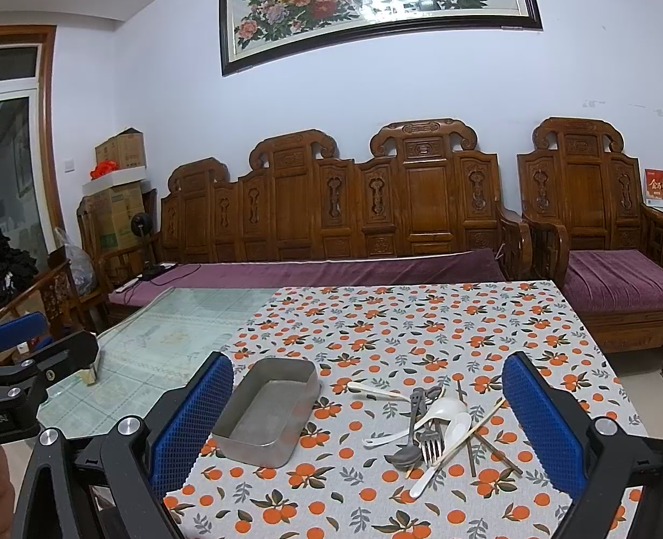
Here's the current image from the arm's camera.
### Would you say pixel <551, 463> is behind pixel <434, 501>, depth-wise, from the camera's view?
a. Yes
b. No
b

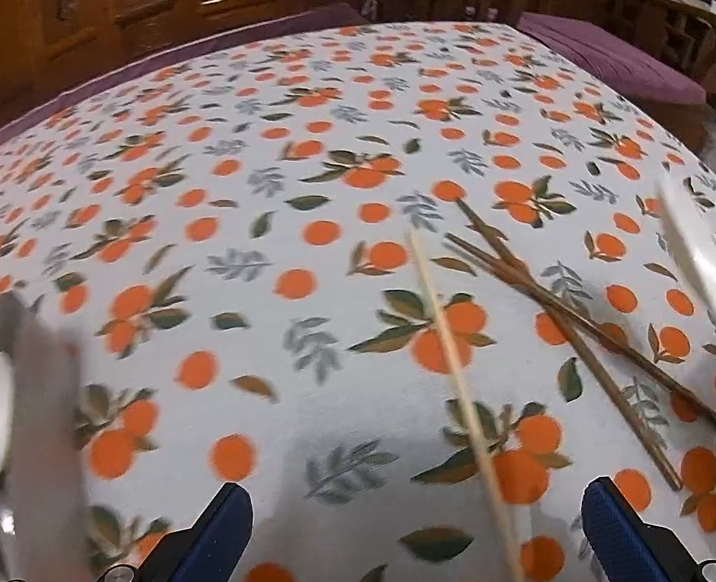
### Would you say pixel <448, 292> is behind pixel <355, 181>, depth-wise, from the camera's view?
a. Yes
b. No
b

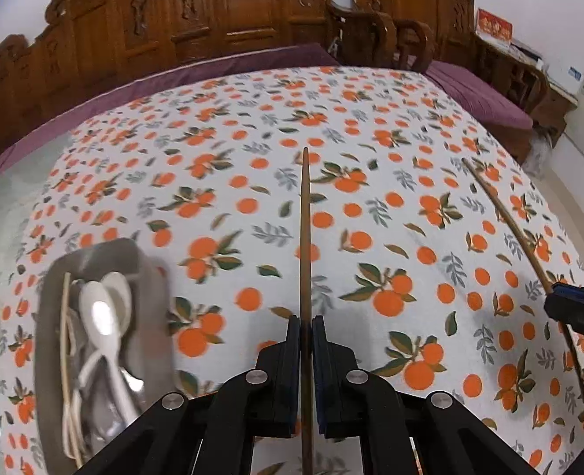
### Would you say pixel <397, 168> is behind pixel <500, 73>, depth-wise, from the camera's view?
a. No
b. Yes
a

